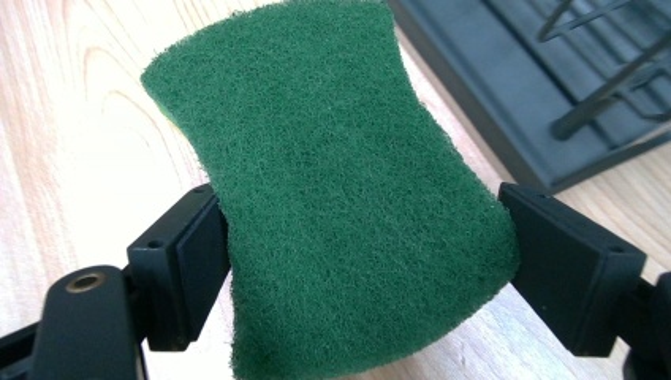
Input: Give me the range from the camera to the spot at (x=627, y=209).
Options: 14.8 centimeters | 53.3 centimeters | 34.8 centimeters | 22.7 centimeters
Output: 14.8 centimeters
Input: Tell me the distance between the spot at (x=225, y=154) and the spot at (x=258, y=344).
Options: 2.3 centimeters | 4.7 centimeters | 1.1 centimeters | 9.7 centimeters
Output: 4.7 centimeters
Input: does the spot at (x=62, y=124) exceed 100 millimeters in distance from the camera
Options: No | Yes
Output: Yes
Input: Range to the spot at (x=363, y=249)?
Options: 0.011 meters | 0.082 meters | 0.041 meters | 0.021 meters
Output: 0.082 meters
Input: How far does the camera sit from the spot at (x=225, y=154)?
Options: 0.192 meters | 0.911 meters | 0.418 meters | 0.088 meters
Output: 0.088 meters
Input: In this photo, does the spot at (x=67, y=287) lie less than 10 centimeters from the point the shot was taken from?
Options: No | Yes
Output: Yes
